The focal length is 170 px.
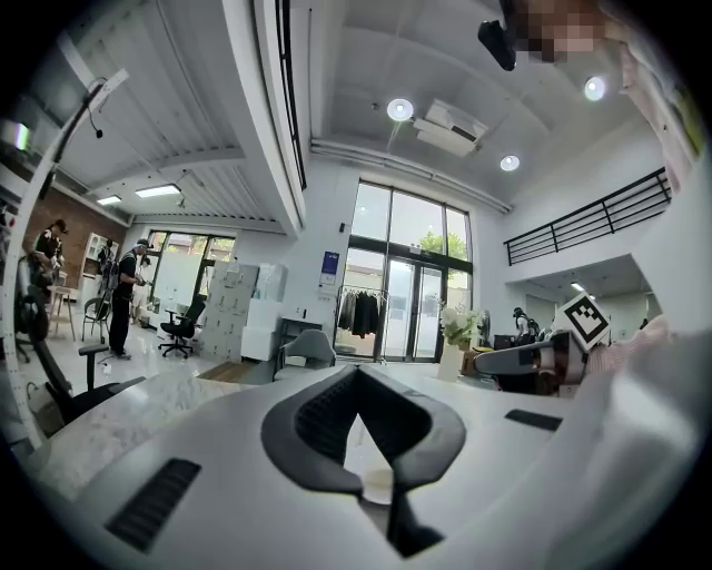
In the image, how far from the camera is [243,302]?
2.58 m

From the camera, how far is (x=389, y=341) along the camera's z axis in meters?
3.53

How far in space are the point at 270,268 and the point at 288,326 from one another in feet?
3.58

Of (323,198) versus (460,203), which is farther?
(460,203)

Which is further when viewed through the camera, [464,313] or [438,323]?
[438,323]

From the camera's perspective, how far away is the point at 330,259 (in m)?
3.35

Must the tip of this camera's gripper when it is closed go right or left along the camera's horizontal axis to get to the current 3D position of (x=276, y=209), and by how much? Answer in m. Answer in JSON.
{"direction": "left", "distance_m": 1.210}

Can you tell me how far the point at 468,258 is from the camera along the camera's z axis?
418.1 cm

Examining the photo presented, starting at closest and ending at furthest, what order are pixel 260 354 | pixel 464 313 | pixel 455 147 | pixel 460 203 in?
pixel 464 313, pixel 260 354, pixel 455 147, pixel 460 203

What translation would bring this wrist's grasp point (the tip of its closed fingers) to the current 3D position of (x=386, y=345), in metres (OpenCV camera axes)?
(0.674, 1.275, 3.395)

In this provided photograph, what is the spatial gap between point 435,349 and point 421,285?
1.56 meters

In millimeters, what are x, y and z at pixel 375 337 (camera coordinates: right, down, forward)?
(434, 1140, 3491)

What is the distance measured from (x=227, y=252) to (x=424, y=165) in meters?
5.44

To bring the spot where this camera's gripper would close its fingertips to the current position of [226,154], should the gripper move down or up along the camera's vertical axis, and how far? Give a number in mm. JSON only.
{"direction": "up", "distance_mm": 1548}

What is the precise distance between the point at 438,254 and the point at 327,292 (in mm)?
2902

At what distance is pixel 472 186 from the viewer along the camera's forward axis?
3775 mm

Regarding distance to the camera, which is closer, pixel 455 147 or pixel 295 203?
pixel 295 203

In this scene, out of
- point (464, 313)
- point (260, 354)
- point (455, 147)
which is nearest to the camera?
point (464, 313)

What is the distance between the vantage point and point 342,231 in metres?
3.48

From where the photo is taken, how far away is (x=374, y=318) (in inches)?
120.49

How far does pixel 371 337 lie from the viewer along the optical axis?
11.453 ft

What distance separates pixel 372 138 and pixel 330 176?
169.1 cm

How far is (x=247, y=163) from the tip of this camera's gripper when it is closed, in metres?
2.21

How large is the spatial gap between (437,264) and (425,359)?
2.30 meters

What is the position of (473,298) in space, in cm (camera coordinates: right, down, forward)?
(311.9, 37.7, 391.0)

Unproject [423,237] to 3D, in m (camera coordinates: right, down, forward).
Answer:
(1.737, -1.200, 4.039)

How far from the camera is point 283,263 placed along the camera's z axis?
3197mm
